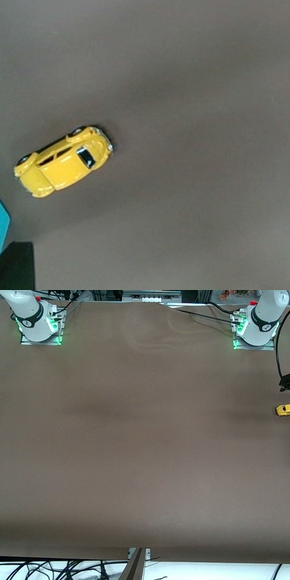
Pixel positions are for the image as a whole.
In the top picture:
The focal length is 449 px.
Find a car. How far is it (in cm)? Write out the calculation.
Position in the image: (62, 161)
Endpoints: (22, 184), (109, 138)
Size in the image = √((109 − 22)² + (184 − 138)²) = 98 px
True size ≈ 9.9 cm
Depth = focal length × true size ÷ size in the image = 449 × 9.9 ÷ 98 = 45.4 cm
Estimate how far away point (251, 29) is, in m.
0.451
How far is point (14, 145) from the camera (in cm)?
47.5
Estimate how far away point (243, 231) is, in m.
0.542
